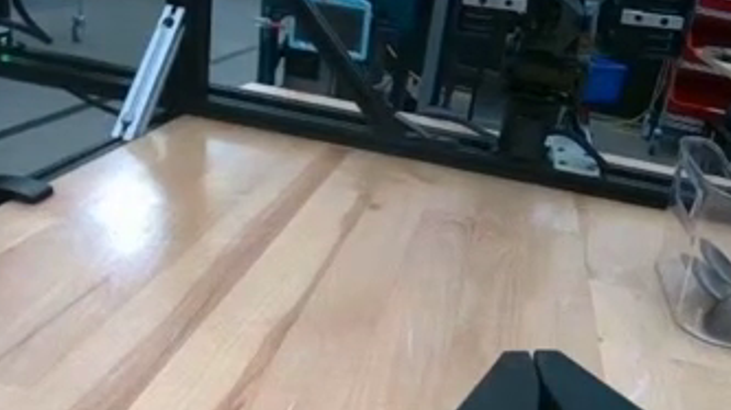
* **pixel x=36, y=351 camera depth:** 372mm.
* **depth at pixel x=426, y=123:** 786mm.
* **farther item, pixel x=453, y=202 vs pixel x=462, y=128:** Pixel x=462, y=128.
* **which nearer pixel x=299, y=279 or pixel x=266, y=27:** Pixel x=299, y=279.
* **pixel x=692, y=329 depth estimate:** 476mm.
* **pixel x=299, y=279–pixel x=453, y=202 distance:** 215mm.
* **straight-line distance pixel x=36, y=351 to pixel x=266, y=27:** 2645mm.
